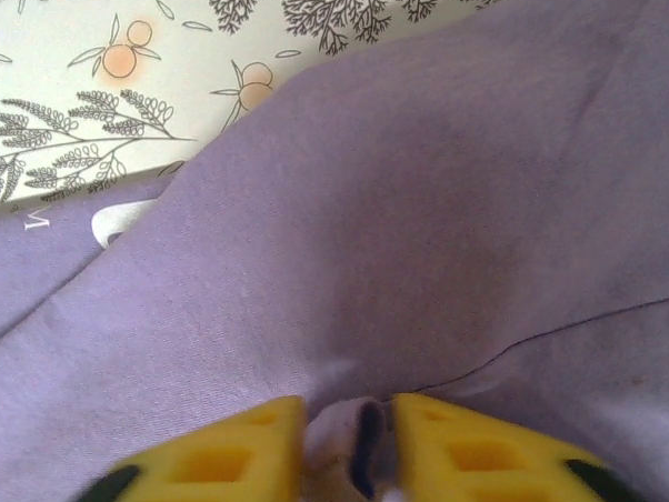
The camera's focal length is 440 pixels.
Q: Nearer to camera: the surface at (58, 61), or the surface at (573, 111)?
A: The surface at (573, 111).
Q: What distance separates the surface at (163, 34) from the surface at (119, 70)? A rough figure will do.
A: Approx. 2 centimetres.
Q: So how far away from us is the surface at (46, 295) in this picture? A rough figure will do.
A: Approx. 15 centimetres.
